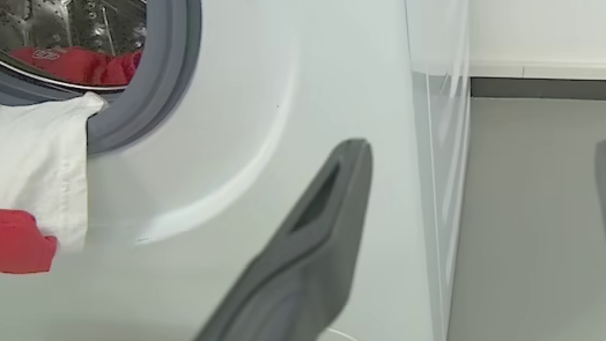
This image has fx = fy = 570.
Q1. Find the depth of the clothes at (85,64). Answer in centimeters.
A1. 60.8 cm

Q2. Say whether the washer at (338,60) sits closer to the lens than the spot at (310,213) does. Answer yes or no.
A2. No

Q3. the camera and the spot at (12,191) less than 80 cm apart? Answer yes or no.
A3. Yes

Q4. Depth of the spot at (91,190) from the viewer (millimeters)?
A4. 536 mm

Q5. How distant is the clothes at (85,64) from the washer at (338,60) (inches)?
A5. 13.2 in

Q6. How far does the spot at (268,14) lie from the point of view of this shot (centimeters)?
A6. 37.0 cm

